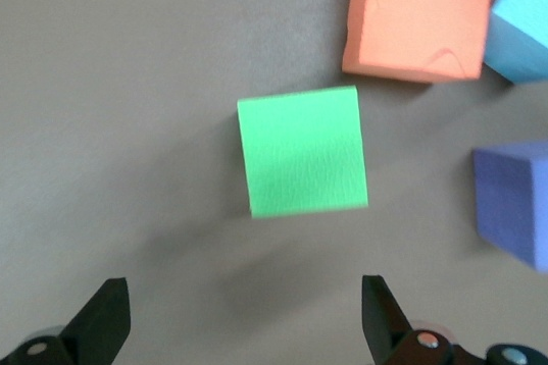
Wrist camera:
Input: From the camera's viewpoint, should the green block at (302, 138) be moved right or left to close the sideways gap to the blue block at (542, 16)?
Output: Right.
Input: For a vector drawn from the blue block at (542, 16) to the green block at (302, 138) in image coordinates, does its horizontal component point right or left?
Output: Left.
